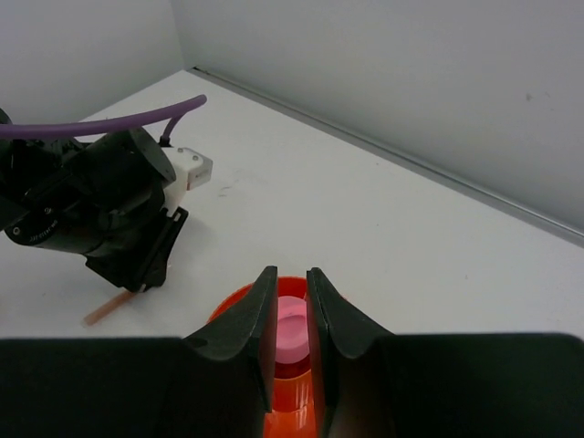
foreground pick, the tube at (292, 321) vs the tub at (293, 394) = The tube.
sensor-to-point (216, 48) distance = 31.8 in.
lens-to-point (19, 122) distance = 26.9 in.
